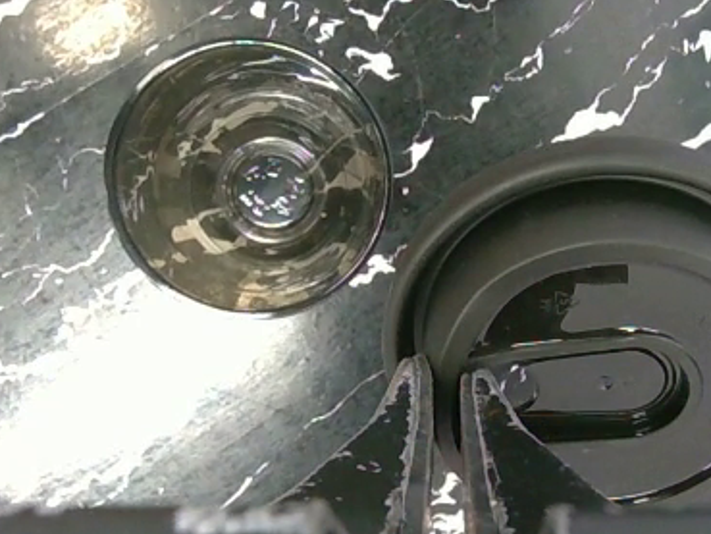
1. Depth to the point at (313, 47), please. I need it in centimeters.
The depth is 33.5 cm.
2. Would you say the point at (66, 427) or the point at (162, 160) is farther from the camera?
The point at (66, 427) is more distant.
3. What's the distance from my viewpoint to the point at (436, 286)? I need it in centimeters.
I'd say 14.0 cm.
4. depth of the point at (74, 502)
I need it in centimeters.
I'd say 34.3 cm.
5. In terms of distance to the camera, which is greater: the point at (659, 303) or the point at (301, 396)?
The point at (301, 396) is more distant.
